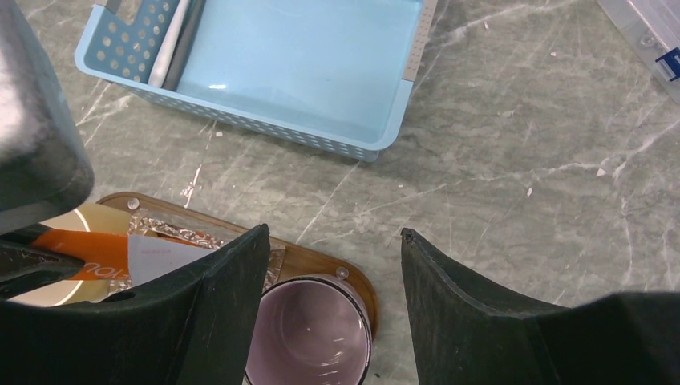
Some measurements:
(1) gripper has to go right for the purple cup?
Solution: no
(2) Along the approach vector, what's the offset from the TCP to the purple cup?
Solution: 1.1 centimetres
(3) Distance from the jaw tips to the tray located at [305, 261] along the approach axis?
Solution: 7.7 centimetres
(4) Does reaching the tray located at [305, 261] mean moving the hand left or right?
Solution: left
